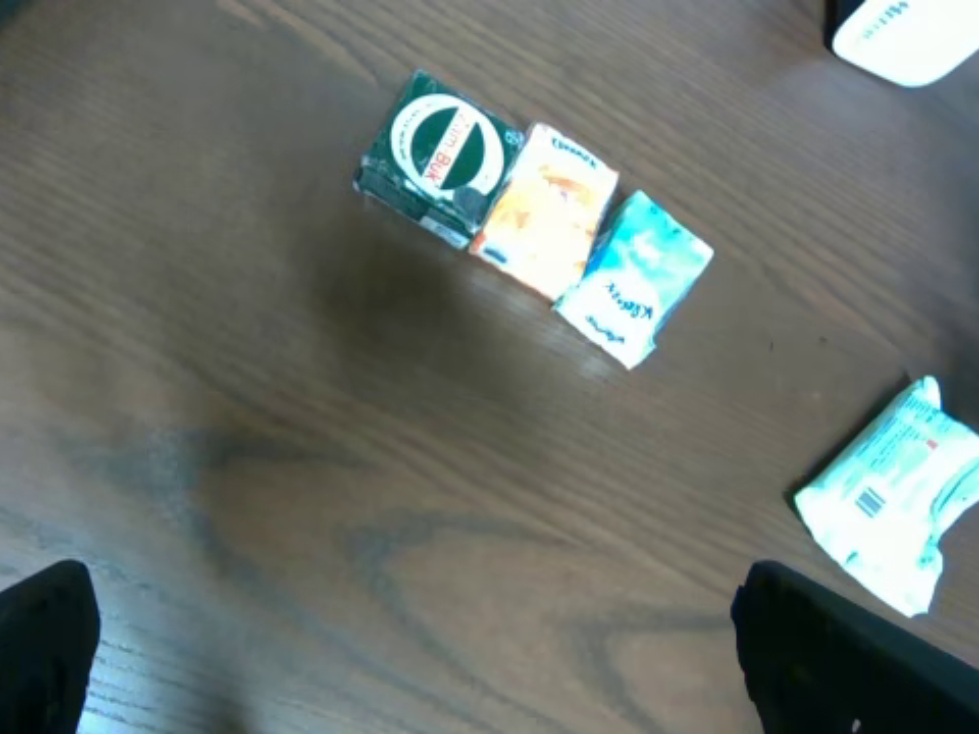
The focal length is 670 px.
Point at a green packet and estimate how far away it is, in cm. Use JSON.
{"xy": [439, 155], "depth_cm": 30.6}
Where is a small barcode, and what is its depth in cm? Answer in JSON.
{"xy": [869, 500], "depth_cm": 34.8}
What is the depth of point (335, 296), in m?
0.301
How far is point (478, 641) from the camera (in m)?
0.283
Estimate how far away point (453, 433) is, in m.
0.303
